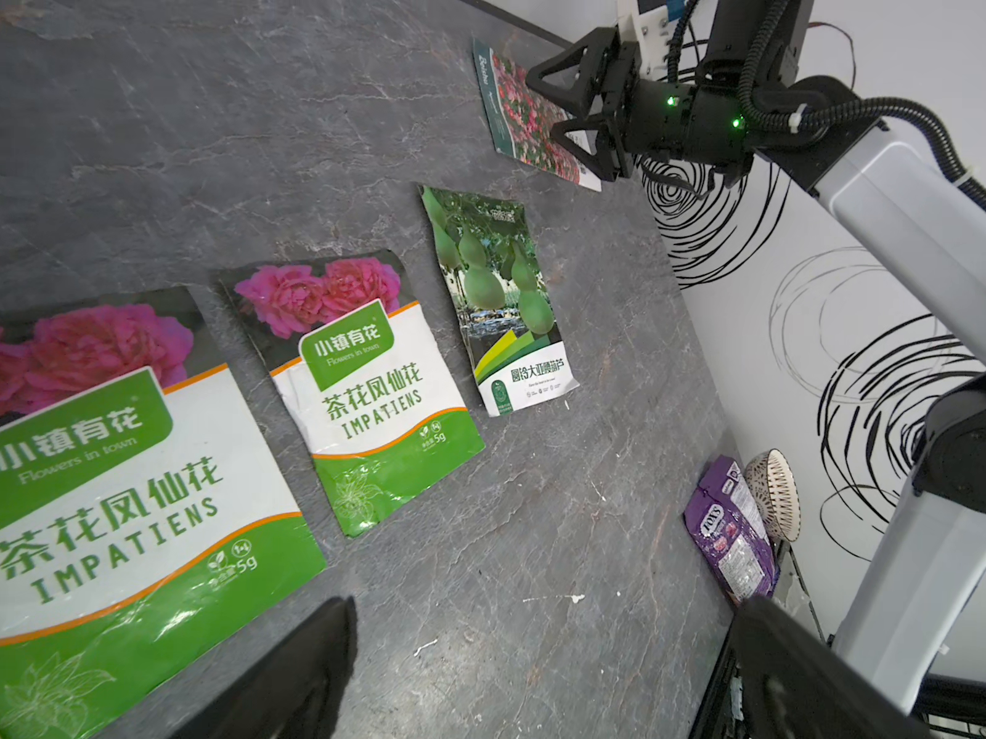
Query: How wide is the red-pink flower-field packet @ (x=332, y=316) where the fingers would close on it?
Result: ~9.9 cm
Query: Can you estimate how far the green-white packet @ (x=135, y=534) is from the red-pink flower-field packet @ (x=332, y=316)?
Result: ~12.8 cm
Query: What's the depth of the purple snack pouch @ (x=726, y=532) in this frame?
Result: ~49.5 cm
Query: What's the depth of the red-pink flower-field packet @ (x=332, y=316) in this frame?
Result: ~24.6 cm
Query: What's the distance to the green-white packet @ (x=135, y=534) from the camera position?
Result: ~16.7 cm
